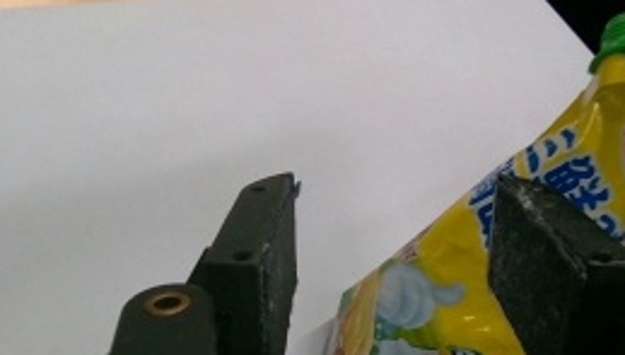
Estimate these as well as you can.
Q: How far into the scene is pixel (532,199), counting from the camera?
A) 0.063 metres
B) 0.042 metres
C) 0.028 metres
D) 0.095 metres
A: D)
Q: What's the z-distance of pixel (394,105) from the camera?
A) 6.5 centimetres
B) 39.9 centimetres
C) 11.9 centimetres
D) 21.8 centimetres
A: B)
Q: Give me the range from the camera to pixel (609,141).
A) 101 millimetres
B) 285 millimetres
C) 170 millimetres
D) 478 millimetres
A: C)
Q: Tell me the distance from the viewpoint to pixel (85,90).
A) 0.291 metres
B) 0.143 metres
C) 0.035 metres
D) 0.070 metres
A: A)
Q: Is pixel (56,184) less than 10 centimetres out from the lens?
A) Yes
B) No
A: B)
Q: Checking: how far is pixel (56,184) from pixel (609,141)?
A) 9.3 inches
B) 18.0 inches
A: A)
